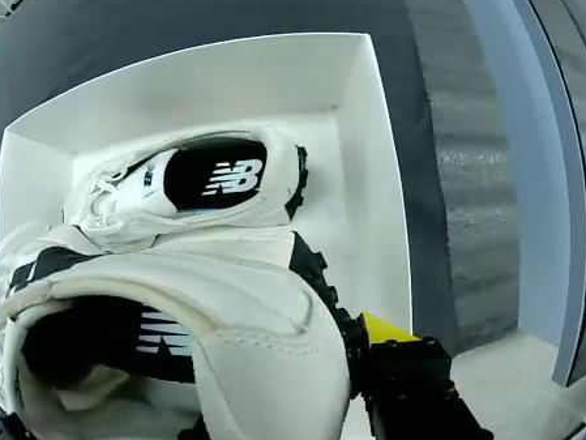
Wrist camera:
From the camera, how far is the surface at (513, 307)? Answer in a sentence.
The surface at (513, 307) has a depth from the camera of 287 mm.
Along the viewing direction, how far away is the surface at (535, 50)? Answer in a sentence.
Relative to the camera, the surface at (535, 50) sits at a depth of 296 mm.
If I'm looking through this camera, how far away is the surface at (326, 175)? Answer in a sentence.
In camera coordinates, the surface at (326, 175) has a depth of 288 mm.
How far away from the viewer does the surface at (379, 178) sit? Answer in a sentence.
From where the picture was taken, the surface at (379, 178) is about 177 mm away.
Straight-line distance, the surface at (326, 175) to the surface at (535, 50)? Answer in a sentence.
The direct distance between the surface at (326, 175) and the surface at (535, 50) works out to 507 mm.
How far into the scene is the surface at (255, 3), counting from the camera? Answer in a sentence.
From where the picture was taken, the surface at (255, 3) is about 295 mm away.
